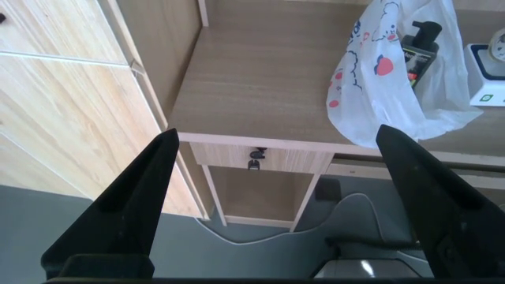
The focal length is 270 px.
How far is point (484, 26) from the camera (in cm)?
67.5
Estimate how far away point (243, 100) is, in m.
0.522
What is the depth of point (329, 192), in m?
1.179
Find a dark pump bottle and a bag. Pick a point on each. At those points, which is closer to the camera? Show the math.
Dark pump bottle: at (420, 46), depth ≈ 45.9 cm
Bag: at (372, 99), depth ≈ 40.0 cm
Depths: 40.0 < 45.9
Closer: bag
